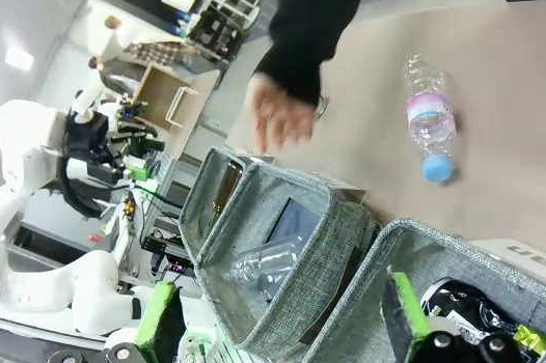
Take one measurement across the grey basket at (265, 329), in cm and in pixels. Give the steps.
True size ≈ 22.7 cm
Edges: (229, 340), (322, 183)
Size in pixels = √((322 − 229)² + (340 − 183)²) = 182 px
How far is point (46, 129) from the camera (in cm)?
55.9
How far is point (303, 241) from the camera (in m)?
0.578
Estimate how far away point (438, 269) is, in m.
0.344
